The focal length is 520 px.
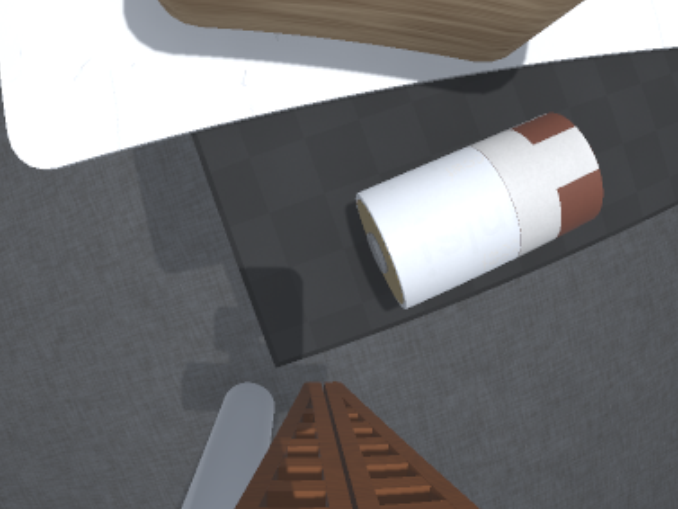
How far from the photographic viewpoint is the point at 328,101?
0.148m

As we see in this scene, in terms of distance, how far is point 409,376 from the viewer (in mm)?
890

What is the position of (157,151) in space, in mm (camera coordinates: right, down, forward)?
(-305, -173, 821)

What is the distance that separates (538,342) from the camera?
90.6 cm

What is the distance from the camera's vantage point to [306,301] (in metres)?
0.152

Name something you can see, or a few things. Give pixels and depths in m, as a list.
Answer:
- battery (481, 207): 0.121 m

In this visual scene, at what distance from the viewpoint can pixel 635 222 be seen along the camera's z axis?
0.525ft

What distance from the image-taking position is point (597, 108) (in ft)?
0.508

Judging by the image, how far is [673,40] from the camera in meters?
0.152

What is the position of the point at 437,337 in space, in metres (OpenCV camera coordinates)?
(0.174, 0.144, 0.888)

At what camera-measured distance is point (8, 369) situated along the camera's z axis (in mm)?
831
